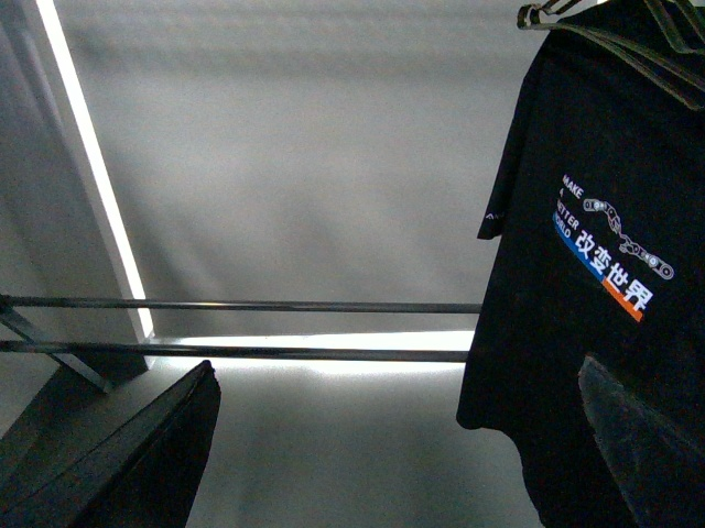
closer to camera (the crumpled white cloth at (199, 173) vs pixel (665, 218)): No crumpled white cloth in view
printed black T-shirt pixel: (595, 219)
